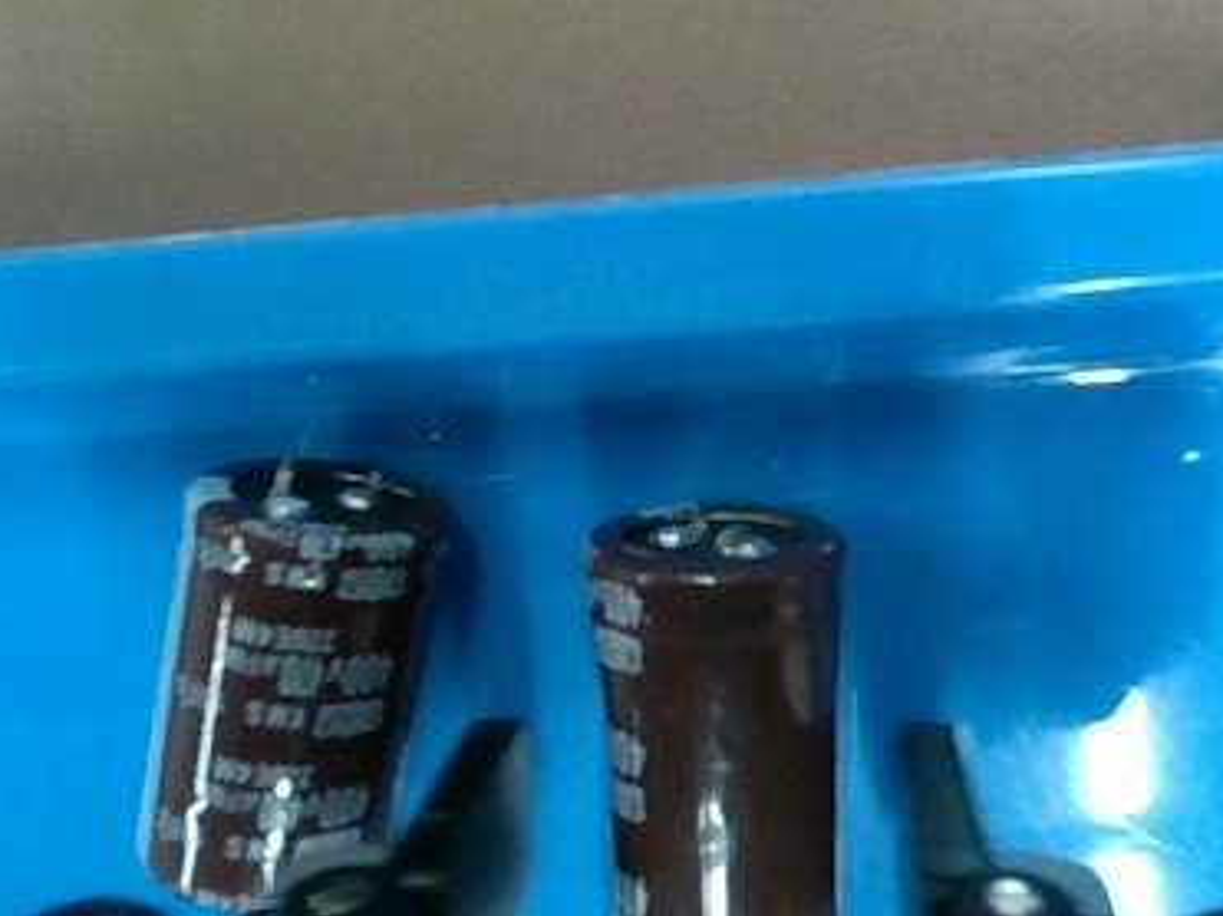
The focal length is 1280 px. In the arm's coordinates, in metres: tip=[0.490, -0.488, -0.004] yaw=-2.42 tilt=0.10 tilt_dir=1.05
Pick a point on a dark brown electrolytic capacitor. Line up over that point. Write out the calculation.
Dark brown electrolytic capacitor: pixel (713, 802)
Where the gripper would land: (708, 836)
Gap right in the image ≈ 0.007 m
Gap up in the image ≈ 0.022 m
Image right, in the arm's axes = (cos(yaw), sin(yaw)) = (cos(-2.42), sin(-2.42)) = (-0.751, -0.661)
Image up, in the arm's axes = (-sin(yaw), cos(yaw)) = (0.661, -0.751)
Move = gap right × image right + gap up × image up = 0.007 × (-0.751, -0.661) + 0.022 × (0.661, -0.751) = (0.009, -0.021) m
New position = tip + move = (0.490, -0.488) + (0.009, -0.021) = (0.499, -0.509) m
Distance to move = √(0.009² + (-0.021)²) = 0.023 m
Already lined up (within 0.02 m)? 0.023 ≥ 0.02, so no
